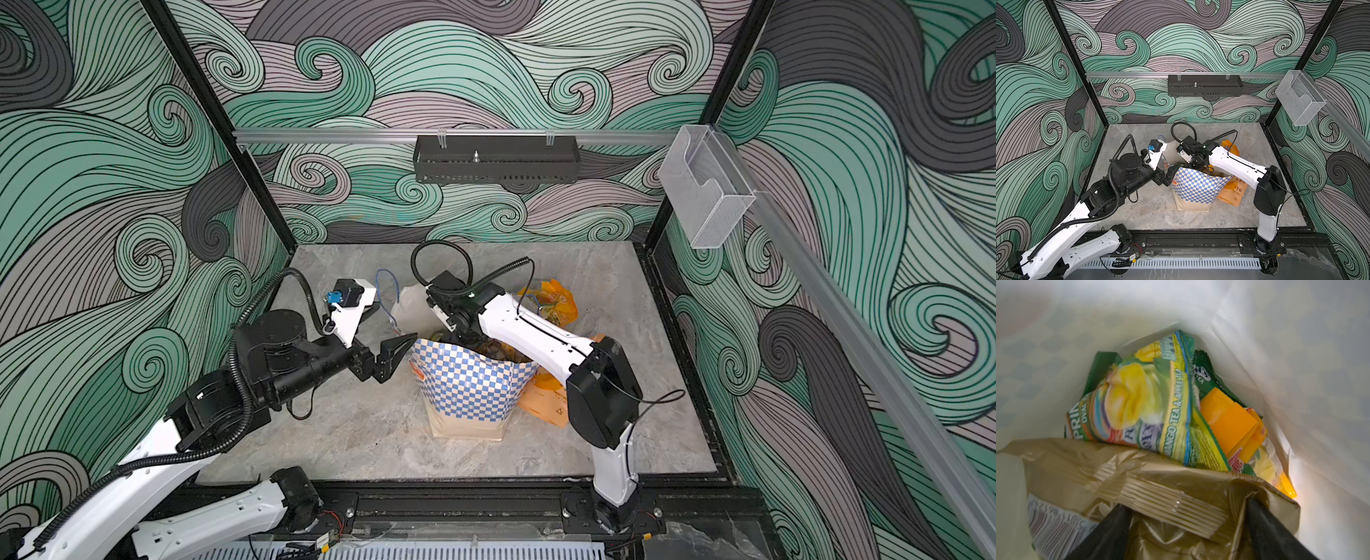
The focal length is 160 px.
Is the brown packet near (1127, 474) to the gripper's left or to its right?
Left.
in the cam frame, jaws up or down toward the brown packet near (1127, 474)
Up.
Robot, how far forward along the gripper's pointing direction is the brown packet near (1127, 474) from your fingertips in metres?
0.006 m.
